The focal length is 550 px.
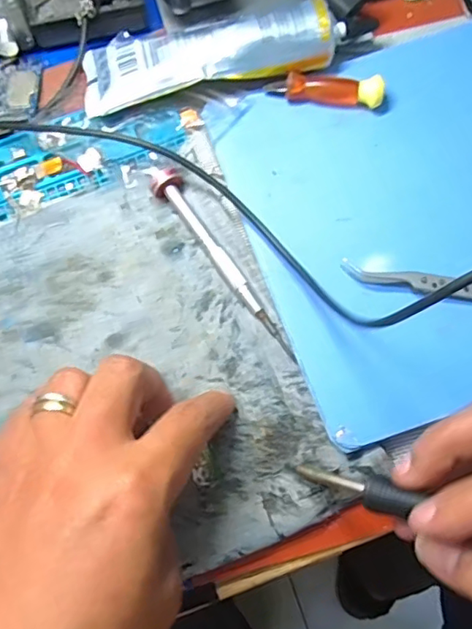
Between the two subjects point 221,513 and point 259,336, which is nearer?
point 221,513

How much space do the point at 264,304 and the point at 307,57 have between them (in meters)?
0.14

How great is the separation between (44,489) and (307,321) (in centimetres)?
14.9

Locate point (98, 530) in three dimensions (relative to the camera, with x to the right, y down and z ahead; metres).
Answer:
(-0.045, 0.071, 0.179)

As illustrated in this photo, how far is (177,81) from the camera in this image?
1.000ft

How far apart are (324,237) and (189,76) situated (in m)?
0.12

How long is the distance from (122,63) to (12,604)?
26.9 cm

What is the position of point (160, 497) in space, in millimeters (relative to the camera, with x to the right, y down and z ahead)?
(-27, 65, 192)

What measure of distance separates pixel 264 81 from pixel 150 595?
268 millimetres

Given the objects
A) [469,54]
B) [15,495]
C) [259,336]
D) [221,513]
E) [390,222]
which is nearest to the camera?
[15,495]

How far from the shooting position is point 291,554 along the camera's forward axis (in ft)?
0.85

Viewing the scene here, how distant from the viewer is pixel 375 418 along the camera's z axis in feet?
0.86

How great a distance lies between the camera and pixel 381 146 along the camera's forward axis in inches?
12.61

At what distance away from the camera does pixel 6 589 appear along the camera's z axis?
170mm

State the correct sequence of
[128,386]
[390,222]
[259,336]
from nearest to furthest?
[128,386] → [259,336] → [390,222]

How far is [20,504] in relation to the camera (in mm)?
190

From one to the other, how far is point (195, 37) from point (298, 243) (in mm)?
128

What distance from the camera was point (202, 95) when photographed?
1.030 ft

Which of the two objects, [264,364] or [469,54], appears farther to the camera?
[469,54]

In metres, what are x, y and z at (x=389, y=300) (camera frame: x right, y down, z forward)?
(0.078, -0.007, 0.282)

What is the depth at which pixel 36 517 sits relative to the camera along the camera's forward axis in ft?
0.60

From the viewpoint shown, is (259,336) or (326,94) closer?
(259,336)

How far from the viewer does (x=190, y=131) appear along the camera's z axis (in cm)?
31.2
